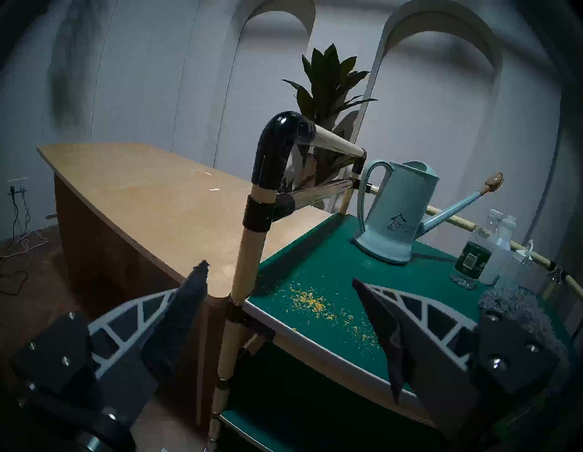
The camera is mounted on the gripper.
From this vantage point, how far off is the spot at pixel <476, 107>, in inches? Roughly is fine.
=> 48 inches
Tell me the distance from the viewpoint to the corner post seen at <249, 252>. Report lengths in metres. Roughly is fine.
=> 0.25 metres
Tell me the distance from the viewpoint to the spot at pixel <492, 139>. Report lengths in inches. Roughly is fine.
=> 46 inches
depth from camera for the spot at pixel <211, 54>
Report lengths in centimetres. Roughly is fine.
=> 176 centimetres
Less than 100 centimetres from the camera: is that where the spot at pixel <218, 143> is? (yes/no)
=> no
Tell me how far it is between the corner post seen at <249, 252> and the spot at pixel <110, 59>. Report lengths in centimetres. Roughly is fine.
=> 208 centimetres
